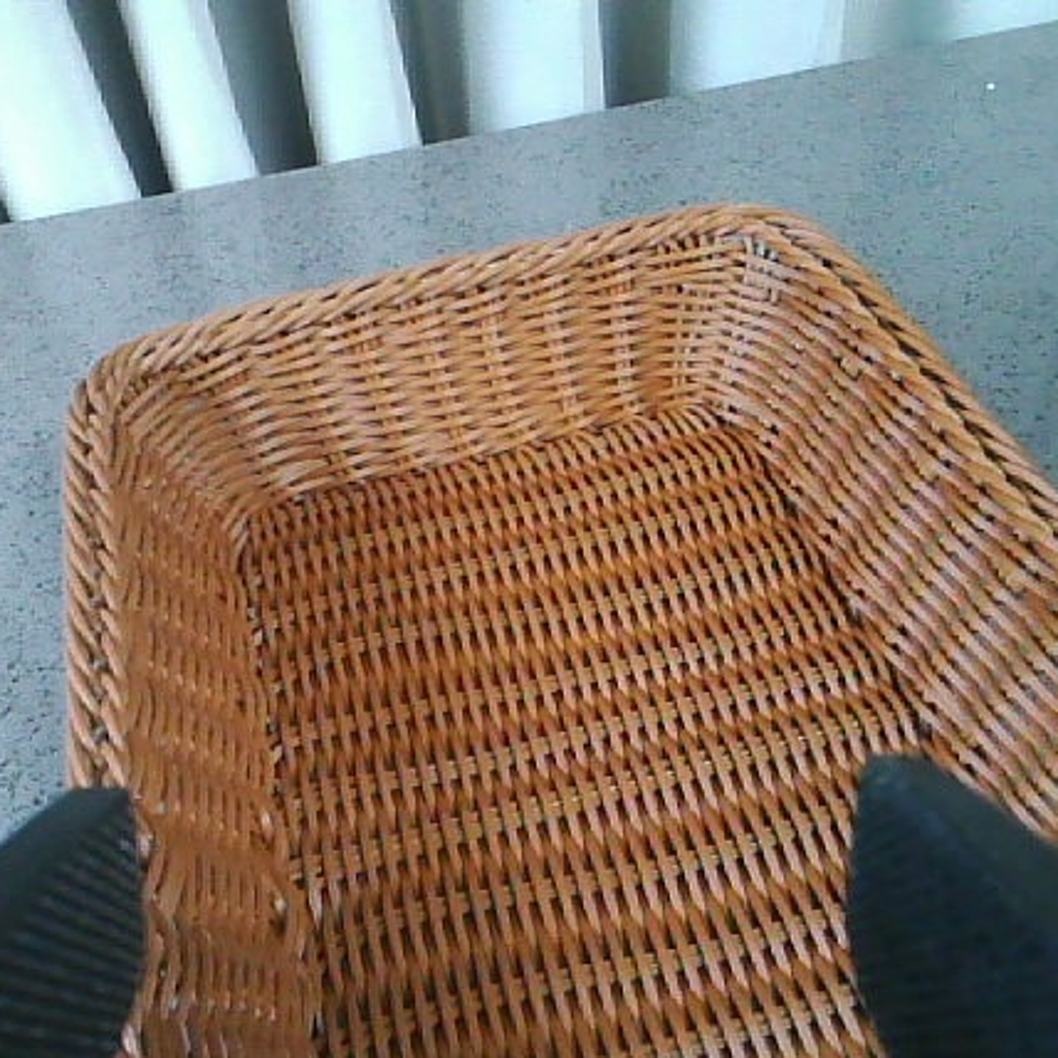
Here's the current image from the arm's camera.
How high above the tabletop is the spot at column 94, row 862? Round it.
8 inches

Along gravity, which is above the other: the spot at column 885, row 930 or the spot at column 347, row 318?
the spot at column 885, row 930

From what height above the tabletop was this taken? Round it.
11 inches

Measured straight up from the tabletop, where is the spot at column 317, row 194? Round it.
0 inches

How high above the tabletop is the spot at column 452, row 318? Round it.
2 inches

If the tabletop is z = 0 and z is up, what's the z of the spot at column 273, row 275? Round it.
0 inches

